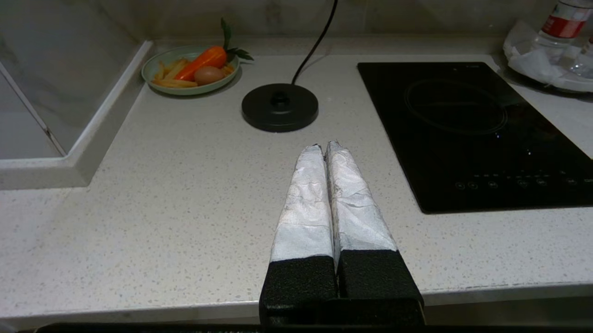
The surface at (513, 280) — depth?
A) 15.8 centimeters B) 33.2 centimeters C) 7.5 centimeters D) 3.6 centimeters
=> B
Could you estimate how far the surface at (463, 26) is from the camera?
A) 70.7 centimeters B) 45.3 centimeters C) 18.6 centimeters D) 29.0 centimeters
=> A
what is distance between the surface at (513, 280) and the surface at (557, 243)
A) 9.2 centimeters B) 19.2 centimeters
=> A
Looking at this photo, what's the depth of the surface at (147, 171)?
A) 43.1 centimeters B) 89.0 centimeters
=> A
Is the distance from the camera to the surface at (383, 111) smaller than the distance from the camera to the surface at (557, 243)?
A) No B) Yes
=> A
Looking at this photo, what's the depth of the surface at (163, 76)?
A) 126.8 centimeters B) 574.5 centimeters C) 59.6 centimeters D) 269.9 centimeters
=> C
